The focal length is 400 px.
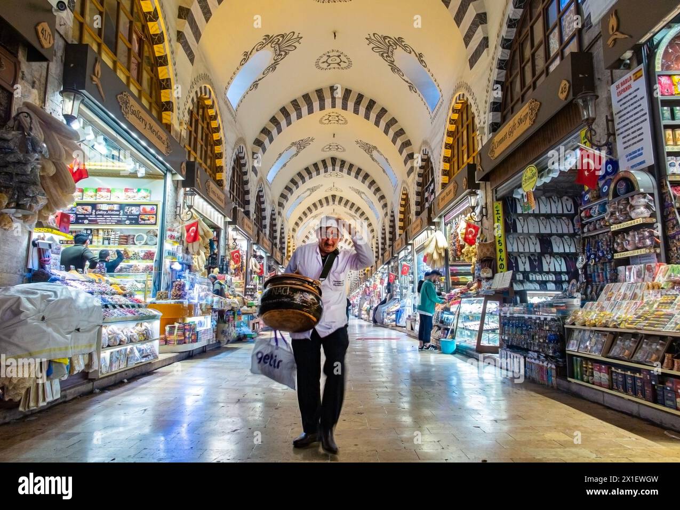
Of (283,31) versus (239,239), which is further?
(239,239)

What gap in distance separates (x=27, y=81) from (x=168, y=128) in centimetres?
337

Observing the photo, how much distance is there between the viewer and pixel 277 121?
1270 centimetres

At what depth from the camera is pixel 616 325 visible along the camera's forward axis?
2971mm

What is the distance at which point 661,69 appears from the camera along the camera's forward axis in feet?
10.4

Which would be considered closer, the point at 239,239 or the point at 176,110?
the point at 176,110

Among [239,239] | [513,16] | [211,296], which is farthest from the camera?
[239,239]

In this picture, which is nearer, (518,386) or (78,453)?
(78,453)

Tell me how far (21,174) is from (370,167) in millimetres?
16173

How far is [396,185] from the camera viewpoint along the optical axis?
53.6ft

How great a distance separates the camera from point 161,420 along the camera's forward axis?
2659 mm

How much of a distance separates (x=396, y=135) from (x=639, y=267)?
10.5m

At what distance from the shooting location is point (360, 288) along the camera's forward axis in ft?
106

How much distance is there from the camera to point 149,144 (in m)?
5.46

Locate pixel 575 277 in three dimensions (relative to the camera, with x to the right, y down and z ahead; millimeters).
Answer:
(3402, 319, 5770)

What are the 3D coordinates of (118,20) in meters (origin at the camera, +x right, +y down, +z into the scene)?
(-2.89, -3.06, 5.19)

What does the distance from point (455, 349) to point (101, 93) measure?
6.05m

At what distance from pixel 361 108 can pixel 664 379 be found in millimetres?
12031

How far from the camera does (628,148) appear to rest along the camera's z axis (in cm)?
332

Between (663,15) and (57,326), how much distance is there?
15.8ft

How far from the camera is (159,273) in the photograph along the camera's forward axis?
6.25m

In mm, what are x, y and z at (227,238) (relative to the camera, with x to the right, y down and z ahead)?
(-2943, -440, 10416)

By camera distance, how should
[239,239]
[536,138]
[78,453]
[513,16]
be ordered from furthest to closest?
1. [239,239]
2. [513,16]
3. [536,138]
4. [78,453]
